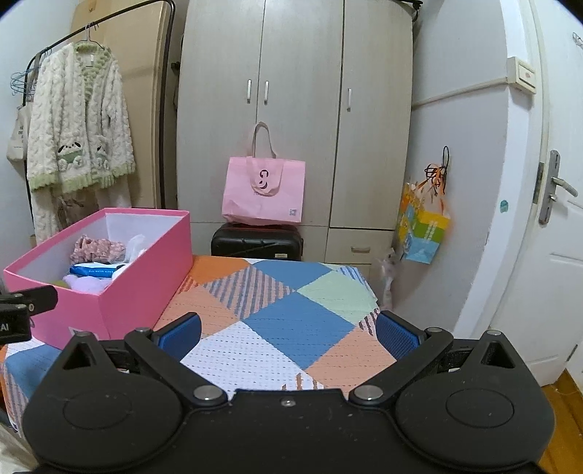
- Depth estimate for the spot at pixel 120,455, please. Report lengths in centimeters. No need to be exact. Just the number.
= 3
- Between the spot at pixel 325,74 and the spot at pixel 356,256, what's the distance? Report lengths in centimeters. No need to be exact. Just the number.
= 89
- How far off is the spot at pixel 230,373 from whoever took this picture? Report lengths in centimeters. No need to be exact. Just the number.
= 29
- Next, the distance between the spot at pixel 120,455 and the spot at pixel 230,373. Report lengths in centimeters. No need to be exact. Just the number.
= 28
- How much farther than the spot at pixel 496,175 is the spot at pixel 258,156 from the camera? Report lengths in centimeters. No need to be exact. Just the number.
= 55
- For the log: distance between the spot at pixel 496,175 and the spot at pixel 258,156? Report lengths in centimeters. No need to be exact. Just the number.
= 91
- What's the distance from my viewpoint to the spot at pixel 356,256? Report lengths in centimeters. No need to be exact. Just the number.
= 135
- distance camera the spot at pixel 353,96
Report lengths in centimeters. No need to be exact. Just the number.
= 102
